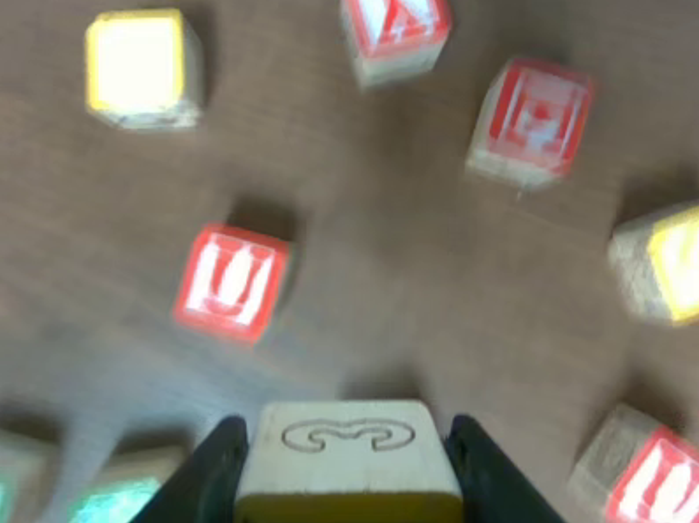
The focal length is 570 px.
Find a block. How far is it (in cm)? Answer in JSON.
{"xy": [347, 492], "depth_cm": 7.1}
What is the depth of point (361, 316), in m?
0.22
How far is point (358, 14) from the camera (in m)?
0.19
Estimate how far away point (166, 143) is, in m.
0.22
